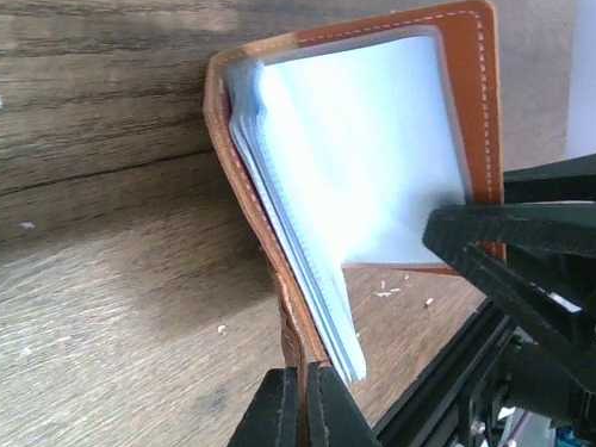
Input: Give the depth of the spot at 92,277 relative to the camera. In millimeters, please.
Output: 130mm
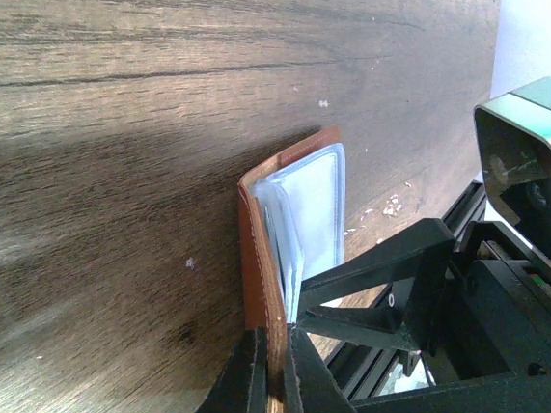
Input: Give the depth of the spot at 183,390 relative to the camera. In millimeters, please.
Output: 142mm
